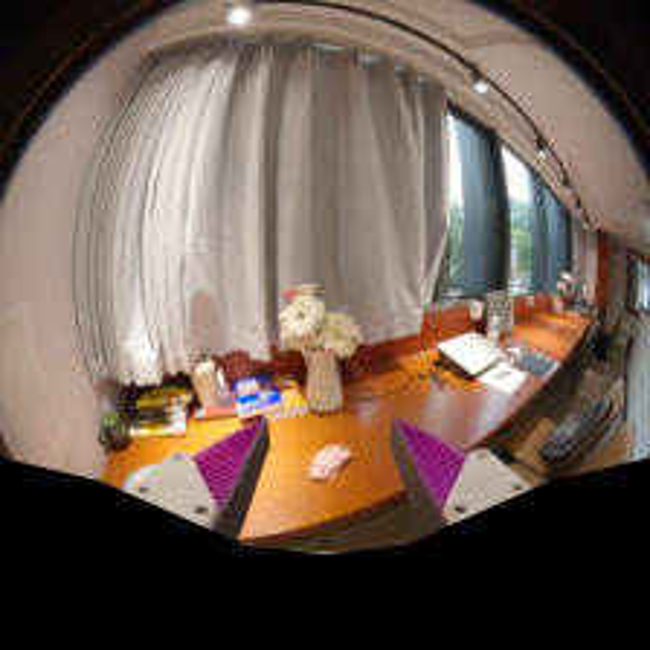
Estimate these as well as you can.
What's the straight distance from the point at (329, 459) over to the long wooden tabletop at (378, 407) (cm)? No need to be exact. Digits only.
31
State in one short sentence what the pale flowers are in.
The pale flowers are in a white vase.
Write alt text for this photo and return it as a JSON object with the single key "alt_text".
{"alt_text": "Fisheye view from a gripper with purple ridged fingers over a long wooden desk holding a crumpled pink cloth, a vase of flowers and books, with grey curtains and windows behind."}
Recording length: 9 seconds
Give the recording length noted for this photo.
9 seconds
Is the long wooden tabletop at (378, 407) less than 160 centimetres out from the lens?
yes
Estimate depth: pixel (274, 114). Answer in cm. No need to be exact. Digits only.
63
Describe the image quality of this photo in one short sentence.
The image is a low-resolution, slightly soft fisheye view with strong curved distortion and black areas around the edges.
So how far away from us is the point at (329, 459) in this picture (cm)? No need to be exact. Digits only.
54
